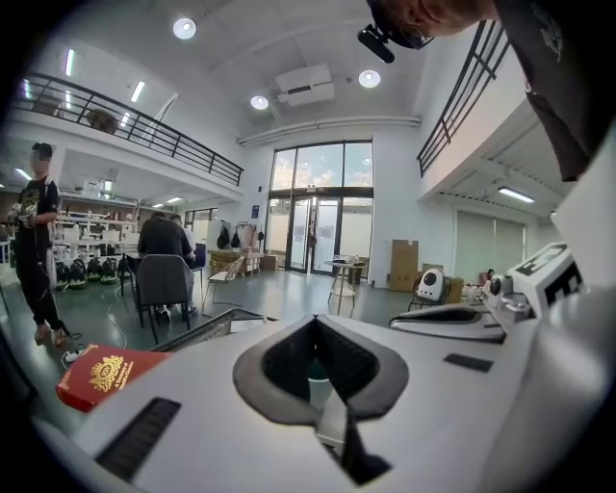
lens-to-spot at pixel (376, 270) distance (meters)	3.5
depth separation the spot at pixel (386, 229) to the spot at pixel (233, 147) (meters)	0.7
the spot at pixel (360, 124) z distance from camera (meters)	3.3
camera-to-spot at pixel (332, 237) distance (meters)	4.2
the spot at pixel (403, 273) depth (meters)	3.2
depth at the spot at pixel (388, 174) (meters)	3.4
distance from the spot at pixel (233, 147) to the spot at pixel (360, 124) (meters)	4.2
